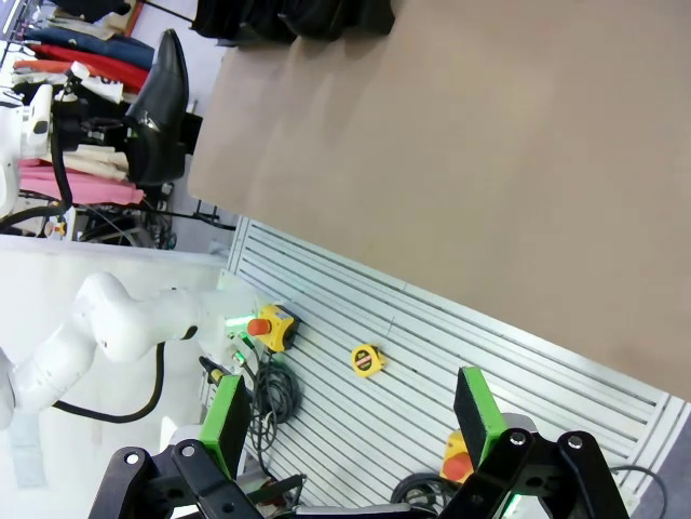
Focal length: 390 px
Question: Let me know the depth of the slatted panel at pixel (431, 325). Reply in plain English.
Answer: Measured from the camera, the slatted panel at pixel (431, 325) is 0.656 m away.

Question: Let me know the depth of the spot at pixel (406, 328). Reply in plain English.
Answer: Measured from the camera, the spot at pixel (406, 328) is 0.688 m away.

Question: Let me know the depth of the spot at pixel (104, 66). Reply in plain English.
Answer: Measured from the camera, the spot at pixel (104, 66) is 1.260 m away.

